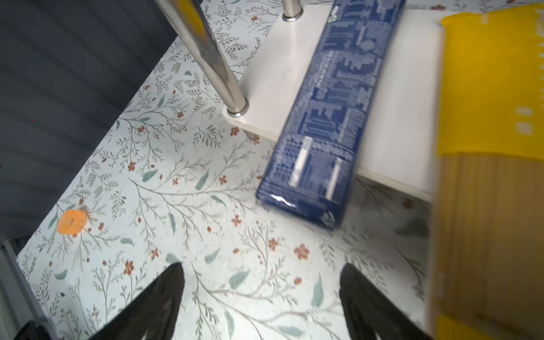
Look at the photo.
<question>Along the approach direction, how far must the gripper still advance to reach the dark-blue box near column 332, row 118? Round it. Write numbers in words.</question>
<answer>Ten centimetres.</answer>
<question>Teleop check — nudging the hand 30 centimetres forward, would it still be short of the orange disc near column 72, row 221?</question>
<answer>No.</answer>
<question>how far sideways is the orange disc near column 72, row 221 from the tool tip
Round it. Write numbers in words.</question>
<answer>Left: thirty-two centimetres.</answer>
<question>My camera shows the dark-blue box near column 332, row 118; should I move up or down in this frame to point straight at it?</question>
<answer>Up.</answer>
